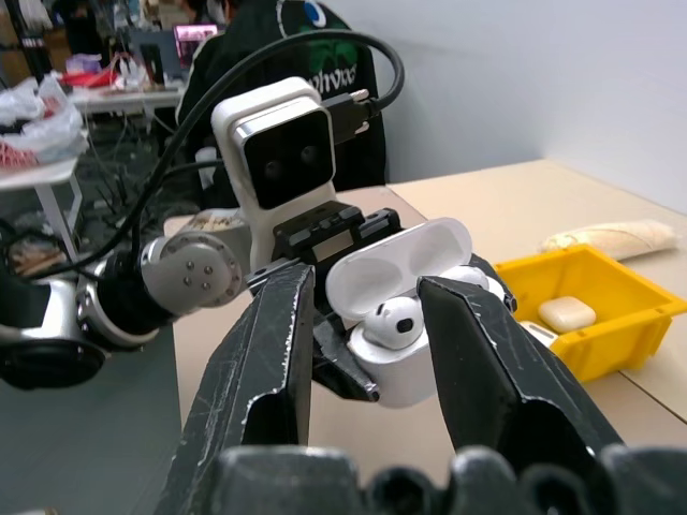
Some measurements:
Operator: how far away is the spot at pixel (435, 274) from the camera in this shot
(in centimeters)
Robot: 17.5 centimeters.
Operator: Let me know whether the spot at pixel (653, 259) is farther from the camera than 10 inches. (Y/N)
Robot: Y.
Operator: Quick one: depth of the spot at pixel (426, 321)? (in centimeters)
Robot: 9.8 centimeters.
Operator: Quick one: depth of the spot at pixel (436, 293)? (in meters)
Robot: 0.088 meters.
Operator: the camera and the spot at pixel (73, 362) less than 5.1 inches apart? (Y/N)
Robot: N.
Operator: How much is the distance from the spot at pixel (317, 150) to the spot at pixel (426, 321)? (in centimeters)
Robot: 11.2 centimeters.
